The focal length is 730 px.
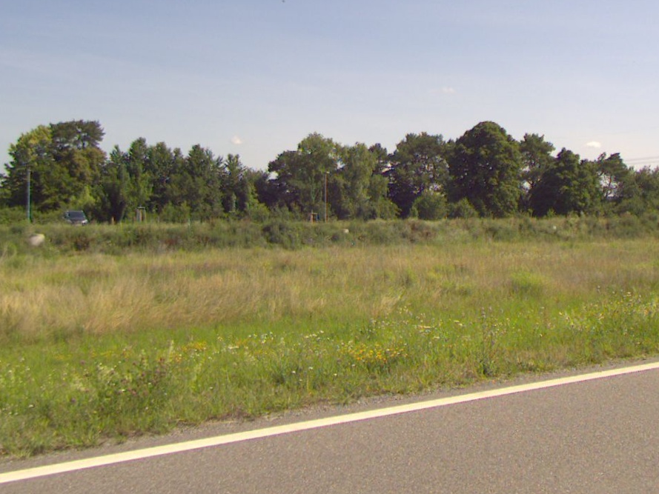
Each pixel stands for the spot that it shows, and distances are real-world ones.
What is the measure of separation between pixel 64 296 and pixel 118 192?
146 ft

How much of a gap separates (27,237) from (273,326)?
32330 mm

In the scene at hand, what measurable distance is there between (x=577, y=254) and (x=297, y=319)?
27.0 metres

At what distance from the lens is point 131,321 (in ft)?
69.9

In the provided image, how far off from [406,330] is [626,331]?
11.8 metres

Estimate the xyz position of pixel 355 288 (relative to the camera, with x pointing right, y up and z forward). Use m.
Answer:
(1.01, -1.48, 28.04)

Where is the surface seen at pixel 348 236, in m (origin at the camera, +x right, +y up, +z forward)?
(1.49, 0.82, 57.34)

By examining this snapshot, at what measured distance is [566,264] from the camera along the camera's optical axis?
35.6 meters

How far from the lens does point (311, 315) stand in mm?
23032

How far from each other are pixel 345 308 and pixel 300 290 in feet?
7.98

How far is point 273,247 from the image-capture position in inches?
1873

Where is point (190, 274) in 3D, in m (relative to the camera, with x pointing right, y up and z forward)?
(-5.46, -1.01, 28.87)

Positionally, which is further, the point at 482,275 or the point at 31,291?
the point at 482,275

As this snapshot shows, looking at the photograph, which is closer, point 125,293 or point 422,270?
point 125,293

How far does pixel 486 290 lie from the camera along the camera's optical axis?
28201 millimetres

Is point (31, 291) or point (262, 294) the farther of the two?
point (262, 294)

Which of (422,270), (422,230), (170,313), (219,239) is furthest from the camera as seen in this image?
(422,230)

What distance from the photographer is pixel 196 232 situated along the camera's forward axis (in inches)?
2085

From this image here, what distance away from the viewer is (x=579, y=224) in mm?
71714

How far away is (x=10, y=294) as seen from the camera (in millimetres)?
23077

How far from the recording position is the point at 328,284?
2792 cm

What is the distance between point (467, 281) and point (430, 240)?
30855 millimetres

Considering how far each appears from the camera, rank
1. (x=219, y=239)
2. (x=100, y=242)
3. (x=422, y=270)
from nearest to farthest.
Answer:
(x=422, y=270), (x=100, y=242), (x=219, y=239)
